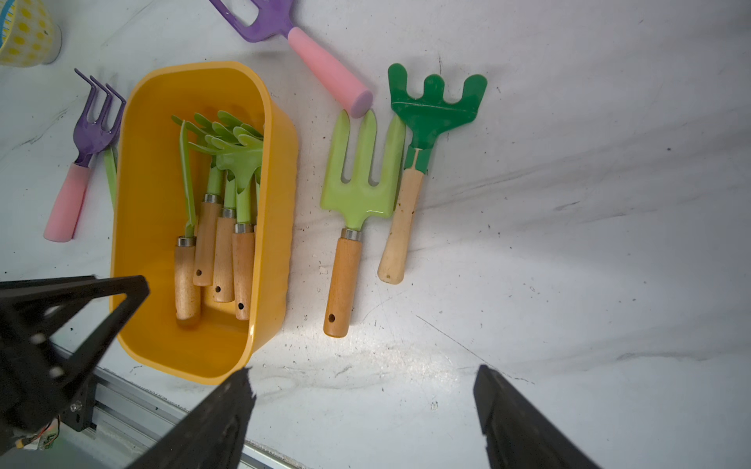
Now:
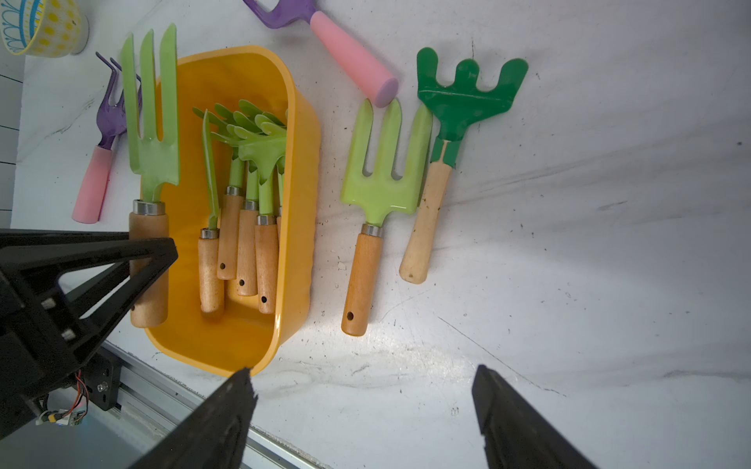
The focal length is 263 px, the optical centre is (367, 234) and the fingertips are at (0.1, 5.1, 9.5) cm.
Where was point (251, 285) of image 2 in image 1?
[227, 292]
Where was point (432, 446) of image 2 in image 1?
[414, 441]
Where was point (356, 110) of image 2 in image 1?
[334, 120]
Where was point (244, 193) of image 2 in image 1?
[222, 200]
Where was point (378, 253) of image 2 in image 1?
[357, 256]
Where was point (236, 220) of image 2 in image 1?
[214, 228]
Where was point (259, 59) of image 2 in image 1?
[237, 74]
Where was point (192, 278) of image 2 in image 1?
[167, 285]
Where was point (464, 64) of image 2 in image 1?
[431, 78]
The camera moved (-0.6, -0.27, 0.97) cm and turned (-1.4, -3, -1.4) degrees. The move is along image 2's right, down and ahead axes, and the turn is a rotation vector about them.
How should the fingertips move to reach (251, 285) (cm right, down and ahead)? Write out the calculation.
In image 1: (227, 292)
Lens distortion: small
Corrected for the turn = (227, 292) rotated by (1.4, 3, 1.4) degrees = (244, 281)
Disparity in x = 244 - 251 = -7 px, too small to triangulate
Estimated depth ≈ 25.8 cm
Right of the camera ≈ -11.3 cm
Down from the camera ≈ 4.7 cm
Offset = (right, down, depth) - fingertips = (-11.3, 4.7, 25.8) - (0.1, 5.1, 9.5) = (-11.4, -0.4, 16.3) cm
Between the fingers? no
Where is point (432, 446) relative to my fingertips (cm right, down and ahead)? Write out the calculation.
In image 1: (414, 441)
Lens distortion: small
Corrected for the turn = (414, 441) rotated by (1.4, 3, 1.4) degrees = (422, 434)
Disparity in y = 434 - 446 = -12 px
Pixels from centre = 434 - 234 = 200 px
Depth = (focal length · move down - pixels from centre · move ahead) / disparity = (263 · (-0.27) - 200 · 0.97) / (-12) = (-71.01 - 194) / (-12) = -265.01 / (-12) = 22.1 cm
Right of the camera ≈ 5.5 cm
Down from the camera ≈ 16.6 cm
Offset = (right, down, depth) - fingertips = (5.5, 16.6, 22.1) - (0.1, 5.1, 9.5) = (5.4, 11.5, 12.6) cm
Between the fingers? no
